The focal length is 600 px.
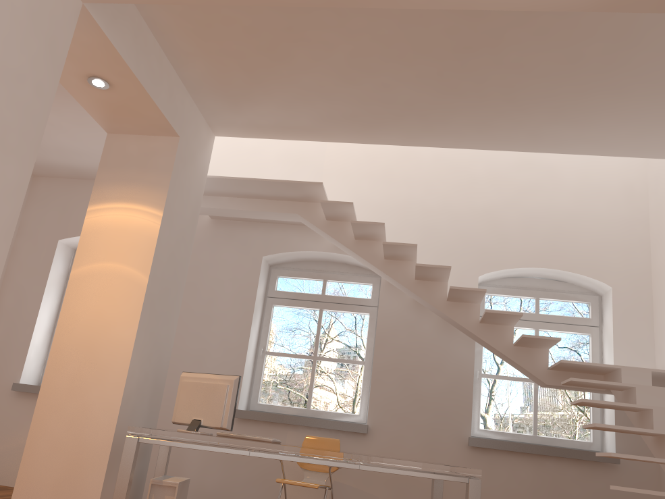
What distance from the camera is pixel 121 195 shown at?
15.6 ft

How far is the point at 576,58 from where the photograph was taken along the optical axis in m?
3.95

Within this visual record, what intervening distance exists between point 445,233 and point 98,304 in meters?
3.53

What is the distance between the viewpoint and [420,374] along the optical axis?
5.90 m

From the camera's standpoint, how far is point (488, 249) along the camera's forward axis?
622cm

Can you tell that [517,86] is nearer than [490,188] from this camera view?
Yes

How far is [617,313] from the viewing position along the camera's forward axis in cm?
586

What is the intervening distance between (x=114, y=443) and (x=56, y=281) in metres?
3.33

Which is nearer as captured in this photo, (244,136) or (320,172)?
(244,136)

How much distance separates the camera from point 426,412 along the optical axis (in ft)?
19.0

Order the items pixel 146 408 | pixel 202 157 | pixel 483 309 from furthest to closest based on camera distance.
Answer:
pixel 483 309
pixel 202 157
pixel 146 408

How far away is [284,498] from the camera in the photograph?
18.6ft

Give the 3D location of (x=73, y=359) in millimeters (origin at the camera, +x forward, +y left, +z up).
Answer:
(4351, 1876, -799)

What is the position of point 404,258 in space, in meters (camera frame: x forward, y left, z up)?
(5.52, -0.66, -0.08)

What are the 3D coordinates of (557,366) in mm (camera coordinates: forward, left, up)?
(4904, -1848, -960)

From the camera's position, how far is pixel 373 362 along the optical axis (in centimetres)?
599

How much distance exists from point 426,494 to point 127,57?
447 centimetres

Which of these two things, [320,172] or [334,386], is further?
[334,386]

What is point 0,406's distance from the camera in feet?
20.7

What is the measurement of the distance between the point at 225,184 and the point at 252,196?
0.34 m

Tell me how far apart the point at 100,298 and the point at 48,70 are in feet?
6.14

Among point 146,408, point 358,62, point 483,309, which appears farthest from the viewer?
point 483,309

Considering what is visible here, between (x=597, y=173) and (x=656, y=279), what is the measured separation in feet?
4.17
